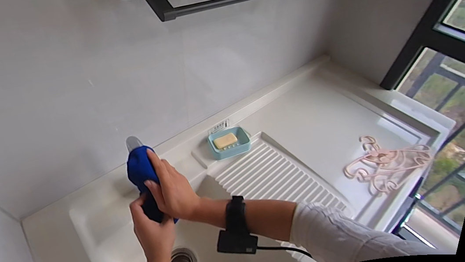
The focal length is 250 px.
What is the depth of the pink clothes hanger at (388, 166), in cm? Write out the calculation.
Edges: (345, 165), (427, 165)
Physical span ~ 27.0 cm
Span in pixels = 427 - 345 = 82 px
Depth = focal length * physical span / span in pixels = 250 * 27.0 / 82 = 82.3 cm
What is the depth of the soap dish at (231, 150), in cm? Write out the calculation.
Edges: (210, 149), (249, 137)
Physical span ~ 13.0 cm
Span in pixels = sqrt((249 - 210)**2 + (149 - 137)**2) = 41 px
Depth = focal length * physical span / span in pixels = 250 * 13.0 / 41 = 79.3 cm
